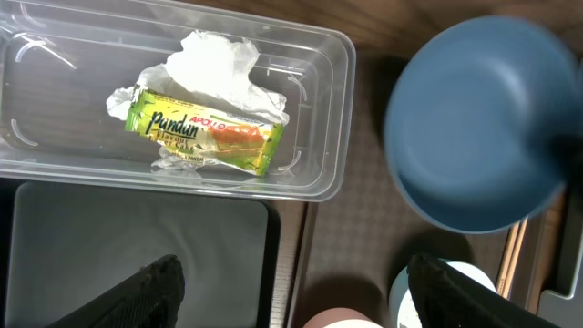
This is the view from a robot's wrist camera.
1. lateral delta fingertips to the light blue bowl near (486, 101)
Measure in meters. Use signs: + is right.
+0.218
